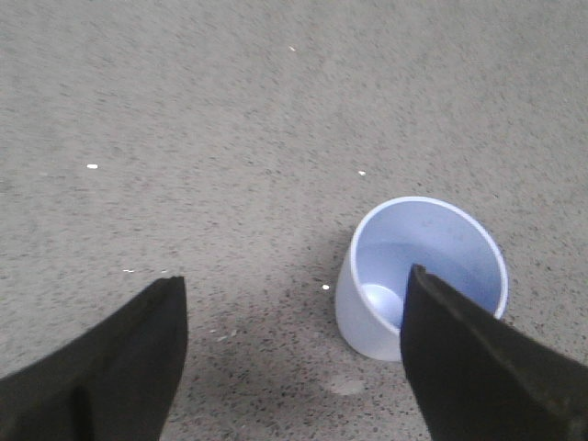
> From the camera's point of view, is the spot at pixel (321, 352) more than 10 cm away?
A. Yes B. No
A
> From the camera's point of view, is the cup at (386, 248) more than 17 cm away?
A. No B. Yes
B
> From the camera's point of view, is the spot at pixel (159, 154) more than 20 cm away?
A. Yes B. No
A
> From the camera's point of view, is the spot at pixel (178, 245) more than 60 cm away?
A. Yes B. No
B
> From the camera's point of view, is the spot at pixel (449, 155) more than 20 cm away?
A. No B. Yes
B
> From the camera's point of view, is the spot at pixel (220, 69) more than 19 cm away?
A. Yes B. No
A
